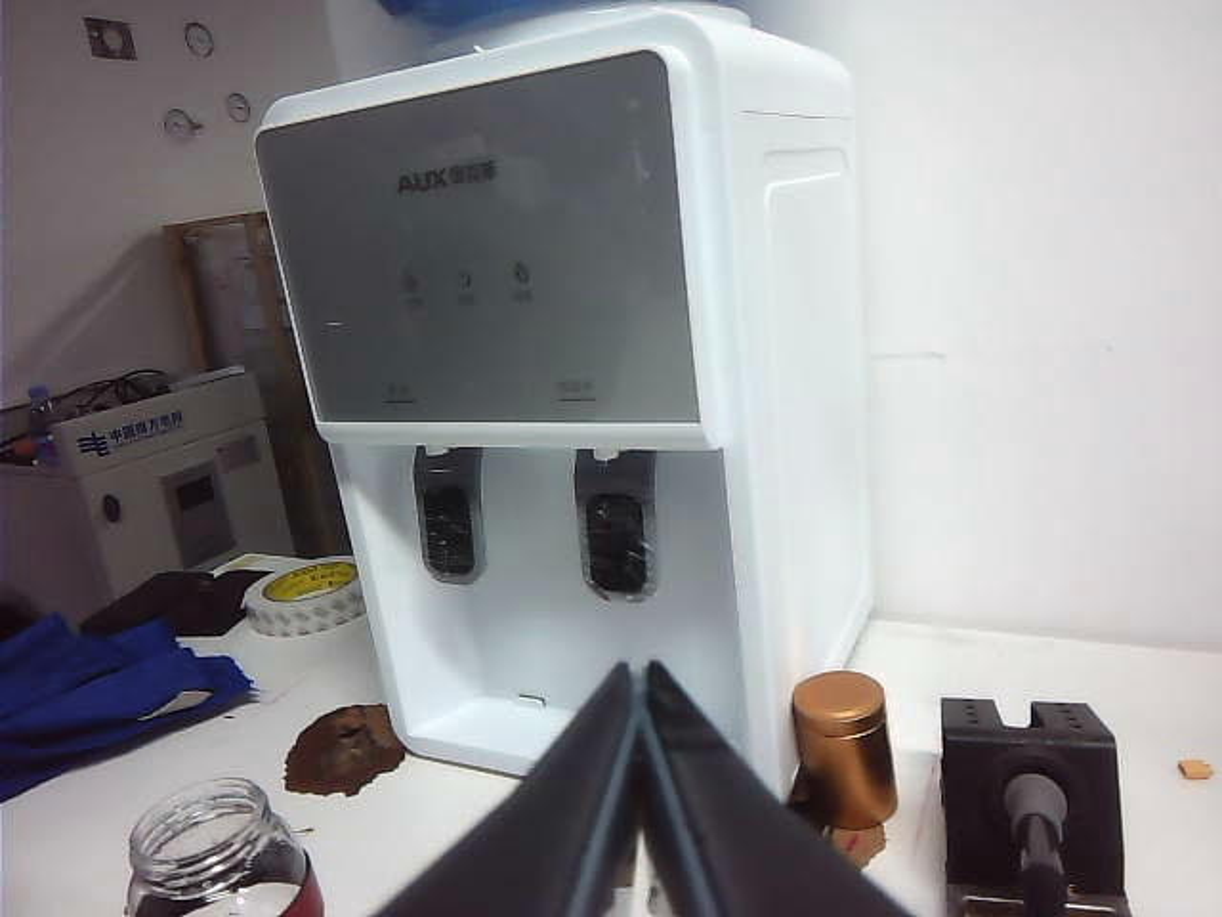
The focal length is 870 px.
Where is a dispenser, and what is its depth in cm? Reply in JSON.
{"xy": [566, 243], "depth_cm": 36.6}
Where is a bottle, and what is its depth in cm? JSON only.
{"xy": [214, 851], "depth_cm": 29.6}
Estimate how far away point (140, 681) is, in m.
0.613
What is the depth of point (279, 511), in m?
1.978
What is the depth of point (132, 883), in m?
0.294
